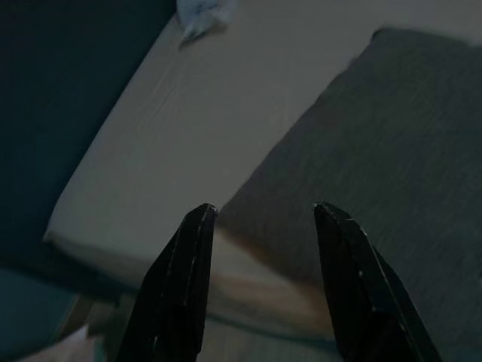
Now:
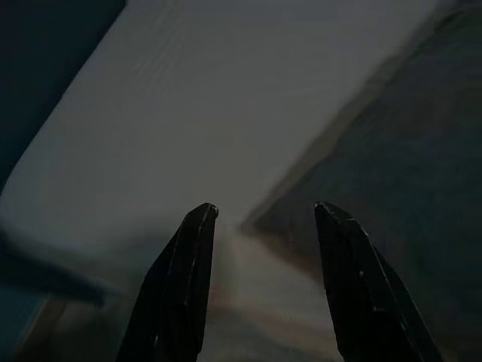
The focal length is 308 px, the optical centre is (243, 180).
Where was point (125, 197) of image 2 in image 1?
[140, 206]
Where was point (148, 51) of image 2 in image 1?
[156, 101]
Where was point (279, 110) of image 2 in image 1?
[243, 145]
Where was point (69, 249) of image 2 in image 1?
[104, 241]
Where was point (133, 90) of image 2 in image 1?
[145, 131]
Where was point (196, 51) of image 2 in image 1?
[189, 101]
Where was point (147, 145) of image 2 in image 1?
[155, 171]
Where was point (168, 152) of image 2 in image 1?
[169, 176]
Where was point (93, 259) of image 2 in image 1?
[120, 247]
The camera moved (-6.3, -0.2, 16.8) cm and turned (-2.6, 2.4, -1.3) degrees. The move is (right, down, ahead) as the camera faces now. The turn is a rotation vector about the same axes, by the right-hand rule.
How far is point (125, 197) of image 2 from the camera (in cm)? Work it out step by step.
In image 1: (140, 206)
Lens distortion: small
With the camera's turn undone = (140, 206) rotated by (2.6, -2.4, 1.3) degrees = (125, 190)
Parallax in y = 190 - 197 = -7 px, too small to triangulate
Estimated depth ~ 34.3 cm
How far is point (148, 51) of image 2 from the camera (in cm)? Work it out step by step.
In image 1: (156, 101)
Lens distortion: small
With the camera's turn undone = (156, 101) rotated by (2.6, -2.4, 1.3) degrees = (143, 83)
Parallax in y = 83 - 51 = 32 px
Pixels from centre = 83 - 180 = -97 px
Depth = (focal length * move down - pixels from centre * move ahead) / parallax = (308 * (-0.2) - (-97) * 16.8) / 32 = (-61.6 - (-1629.6)) / 32 = 1568 / 32 = 49.0 cm
